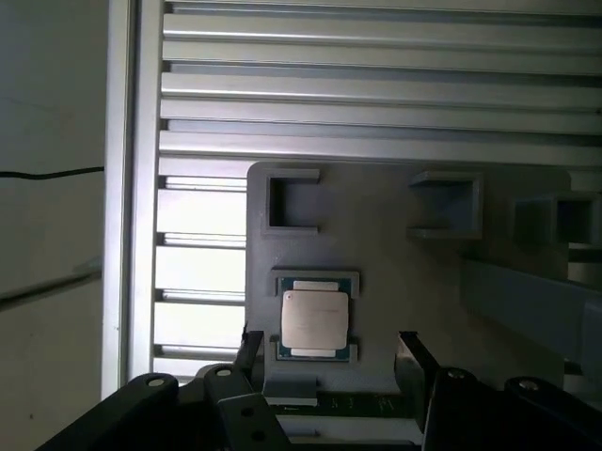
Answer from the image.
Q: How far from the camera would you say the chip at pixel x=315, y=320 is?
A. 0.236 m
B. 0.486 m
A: A.
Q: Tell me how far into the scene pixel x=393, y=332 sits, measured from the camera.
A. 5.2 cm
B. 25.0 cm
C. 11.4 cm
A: B.
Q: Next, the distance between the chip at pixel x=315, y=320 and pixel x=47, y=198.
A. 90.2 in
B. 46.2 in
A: B.
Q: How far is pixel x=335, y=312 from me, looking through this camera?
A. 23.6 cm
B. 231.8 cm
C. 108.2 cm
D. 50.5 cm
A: A.
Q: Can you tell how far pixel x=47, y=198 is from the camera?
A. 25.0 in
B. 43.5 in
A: B.
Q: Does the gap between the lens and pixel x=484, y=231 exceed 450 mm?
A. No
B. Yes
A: A.
